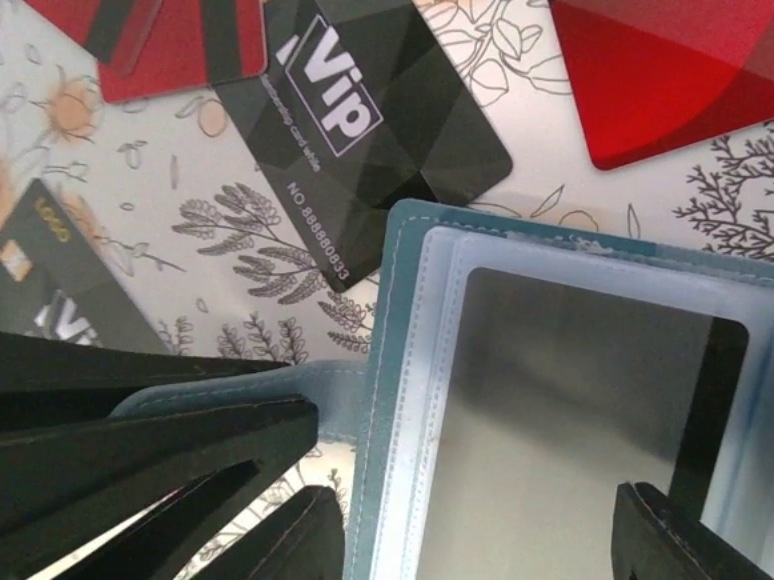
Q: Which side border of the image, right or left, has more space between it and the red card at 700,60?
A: left
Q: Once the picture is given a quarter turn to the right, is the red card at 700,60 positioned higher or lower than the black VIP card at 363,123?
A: lower
